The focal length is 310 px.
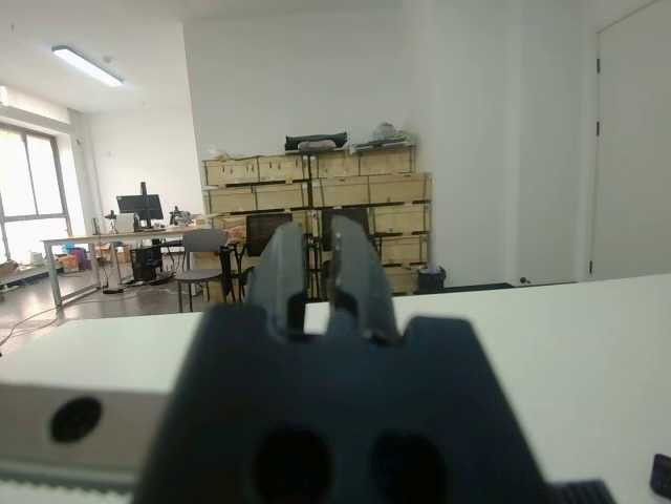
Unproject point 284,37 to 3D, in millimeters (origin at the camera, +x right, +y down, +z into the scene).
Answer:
(-290, -1934, 2764)

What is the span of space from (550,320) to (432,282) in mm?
2108

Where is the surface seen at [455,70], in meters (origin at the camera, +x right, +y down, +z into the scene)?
(1.059, -1.395, 2.358)

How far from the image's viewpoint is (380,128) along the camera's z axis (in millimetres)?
2701

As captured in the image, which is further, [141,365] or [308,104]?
[308,104]

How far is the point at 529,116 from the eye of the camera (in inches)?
89.99

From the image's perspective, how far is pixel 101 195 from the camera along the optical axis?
487.5 cm

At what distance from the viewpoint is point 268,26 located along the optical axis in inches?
108.42

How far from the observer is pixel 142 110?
463.8 centimetres

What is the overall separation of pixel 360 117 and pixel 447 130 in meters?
0.82

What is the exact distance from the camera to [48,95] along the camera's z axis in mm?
4156

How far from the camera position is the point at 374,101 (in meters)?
2.85

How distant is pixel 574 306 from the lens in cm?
59.1

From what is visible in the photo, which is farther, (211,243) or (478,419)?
(211,243)

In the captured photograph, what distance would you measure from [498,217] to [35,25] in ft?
14.42

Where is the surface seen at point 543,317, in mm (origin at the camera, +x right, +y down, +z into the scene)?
(409, 116, 557)

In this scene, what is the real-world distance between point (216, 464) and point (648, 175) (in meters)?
2.66

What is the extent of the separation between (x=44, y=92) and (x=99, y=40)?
1.86 metres

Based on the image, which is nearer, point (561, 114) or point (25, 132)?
point (561, 114)

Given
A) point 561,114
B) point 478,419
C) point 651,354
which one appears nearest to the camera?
point 478,419

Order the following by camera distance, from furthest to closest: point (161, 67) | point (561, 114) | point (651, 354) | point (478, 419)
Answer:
1. point (161, 67)
2. point (561, 114)
3. point (651, 354)
4. point (478, 419)

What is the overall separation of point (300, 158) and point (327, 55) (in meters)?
0.96

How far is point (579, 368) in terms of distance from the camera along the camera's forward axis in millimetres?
392
